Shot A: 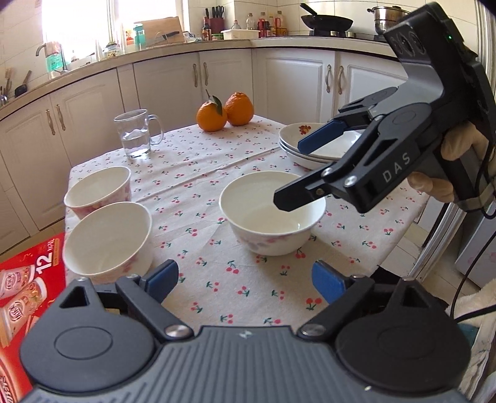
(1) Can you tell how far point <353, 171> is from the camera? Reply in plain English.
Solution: Roughly 11.5 centimeters.
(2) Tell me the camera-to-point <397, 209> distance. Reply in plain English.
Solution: Point <397, 209> sits about 29.3 centimeters away.
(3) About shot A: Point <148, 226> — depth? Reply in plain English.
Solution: It's 22.5 centimeters away.
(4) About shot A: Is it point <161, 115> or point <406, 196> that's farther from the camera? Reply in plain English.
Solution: Point <161, 115> lies farther out.
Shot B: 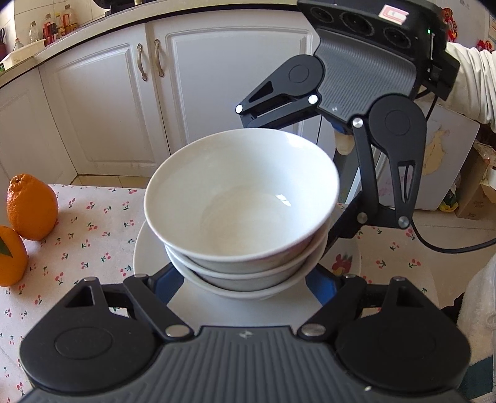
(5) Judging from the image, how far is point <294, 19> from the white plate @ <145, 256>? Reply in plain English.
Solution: ~69.7 centimeters
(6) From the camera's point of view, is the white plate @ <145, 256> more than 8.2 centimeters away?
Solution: Yes.
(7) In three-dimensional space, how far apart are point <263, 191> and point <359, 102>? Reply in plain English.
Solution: My estimate is 9.4 centimeters.
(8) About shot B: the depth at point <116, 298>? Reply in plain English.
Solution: About 8.2 centimeters.
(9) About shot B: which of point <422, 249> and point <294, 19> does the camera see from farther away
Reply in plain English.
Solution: Probably point <294, 19>.
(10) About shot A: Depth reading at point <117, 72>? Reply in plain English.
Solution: Maybe 86.5 centimeters.
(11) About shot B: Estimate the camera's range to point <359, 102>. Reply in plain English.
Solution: Maybe 13.0 centimeters.
